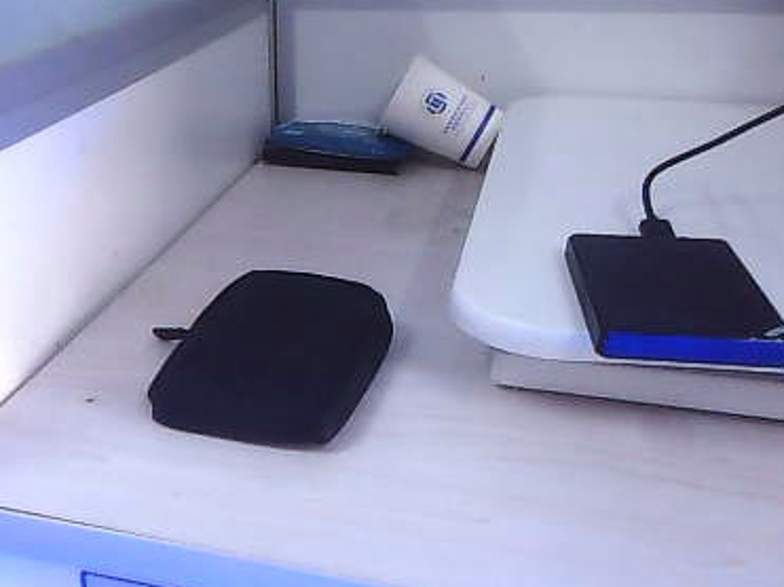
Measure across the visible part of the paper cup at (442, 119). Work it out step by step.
True size ≈ 6.0 cm
Opposite edges: (428, 148), (460, 84)
Size in the image = √((460 - 428)² + (148 - 84)²) = 72 px
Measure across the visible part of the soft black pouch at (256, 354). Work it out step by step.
True size ≈ 10.5 cm
Opposite edges: (181, 344), (375, 371)
Size in the image = √((375 - 181)² + (371 - 344)²) = 196 px
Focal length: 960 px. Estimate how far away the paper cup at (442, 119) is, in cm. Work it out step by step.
Depth = focal length · true size / size in the image = 960 · 6.0 / 72 = 80.0 cm
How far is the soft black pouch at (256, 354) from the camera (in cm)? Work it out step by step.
Depth = focal length · true size / size in the image = 960 · 10.5 / 196 = 51.4 cm
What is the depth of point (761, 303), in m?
0.44
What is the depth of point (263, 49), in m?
0.88
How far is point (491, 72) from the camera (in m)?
0.87
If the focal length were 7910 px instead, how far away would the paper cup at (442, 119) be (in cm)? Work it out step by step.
Depth = focal length · true size / size in the image = 7910 · 6.0 / 72 = 659.2 cm
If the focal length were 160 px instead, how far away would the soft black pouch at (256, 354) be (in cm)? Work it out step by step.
Depth = focal length · true size / size in the image = 160 · 10.5 / 196 = 8.6 cm
